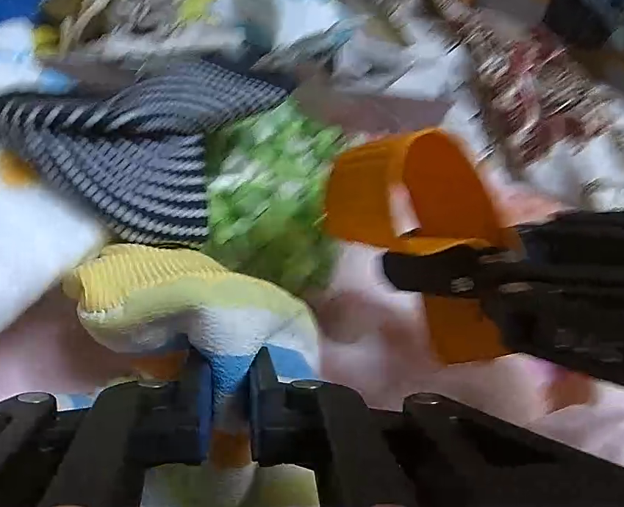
depth reading for pixel (174, 356) (centimeters):
13.8
pixel (570, 277) observed depth (centimeters):
14.1
pixel (311, 34) vs pixel (442, 195) nearer:
pixel (442, 195)
depth reading for pixel (376, 210) (centimeters):
18.0
